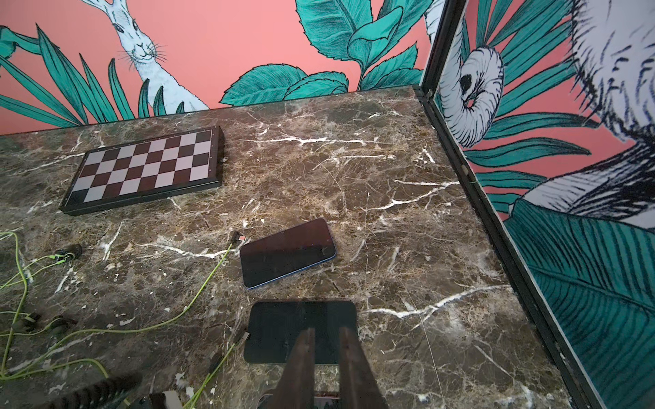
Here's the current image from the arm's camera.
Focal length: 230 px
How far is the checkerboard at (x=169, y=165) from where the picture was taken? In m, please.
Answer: 0.445m from the camera.
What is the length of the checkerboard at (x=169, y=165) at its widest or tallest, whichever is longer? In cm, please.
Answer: around 28.6cm
